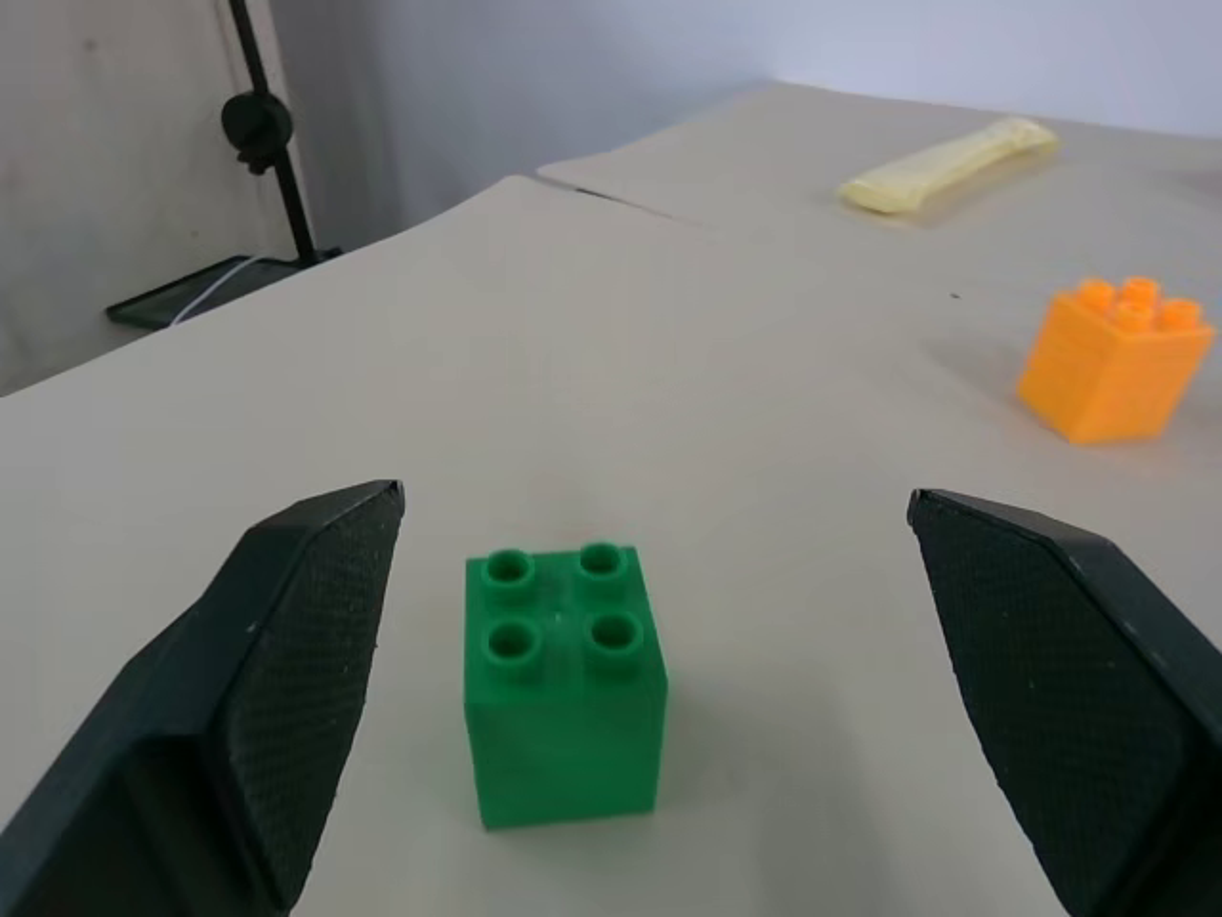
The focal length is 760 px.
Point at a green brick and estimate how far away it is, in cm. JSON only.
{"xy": [568, 677], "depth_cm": 11.6}
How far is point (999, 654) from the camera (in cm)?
8.1
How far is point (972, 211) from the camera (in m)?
0.42
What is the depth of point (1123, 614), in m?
0.07
